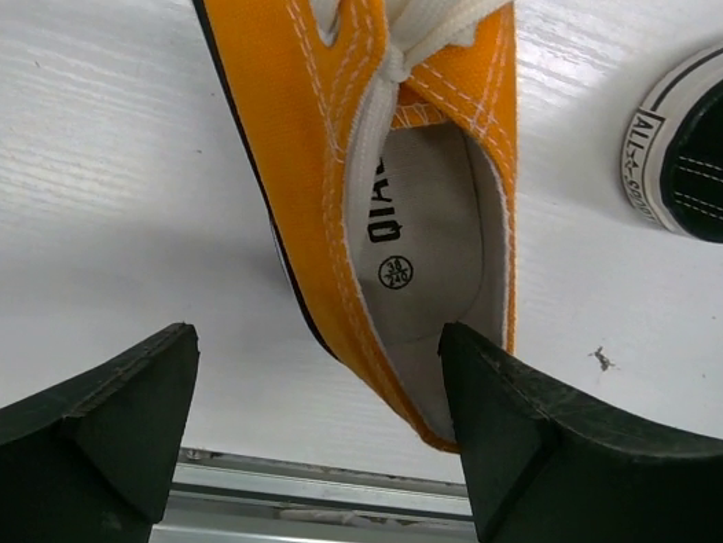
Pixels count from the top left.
Operator: Which is closer: pixel column 356, row 165, pixel column 242, row 397?
Robot: pixel column 356, row 165
Operator: I need to know: is pixel column 564, row 233 nearer the camera than pixel column 285, row 164 is?
Robot: No
Operator: Need to know if pixel column 686, row 410 is further from the camera than pixel column 538, row 191.
Robot: Yes
Operator: What is the depth value of pixel column 79, row 48 (centimeters)? Round it. Number only.
Robot: 15
